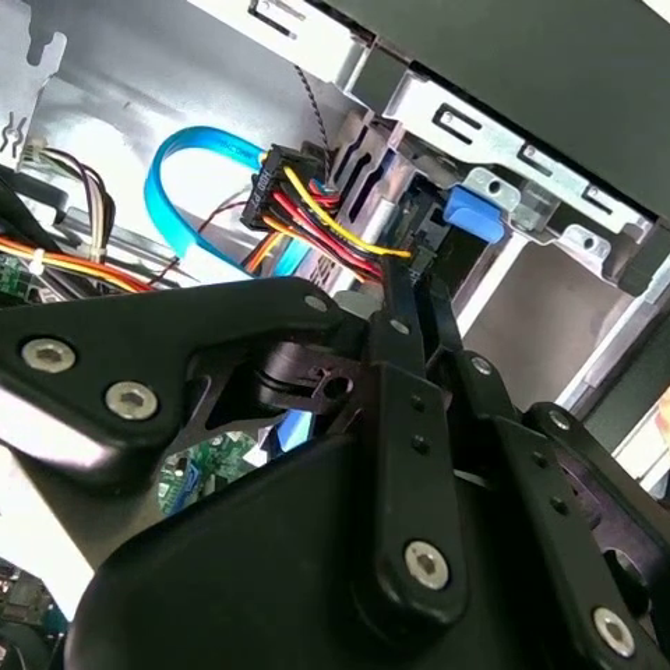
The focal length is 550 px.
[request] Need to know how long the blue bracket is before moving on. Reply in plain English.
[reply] About 19 mm, I think.
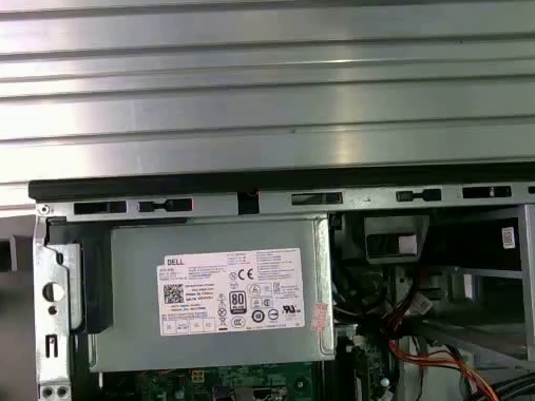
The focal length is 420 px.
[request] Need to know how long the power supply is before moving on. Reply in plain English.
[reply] About 116 mm, I think.
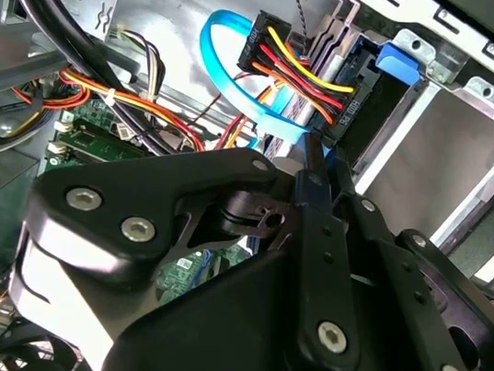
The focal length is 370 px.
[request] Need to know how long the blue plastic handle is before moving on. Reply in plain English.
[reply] About 18 mm, I think.
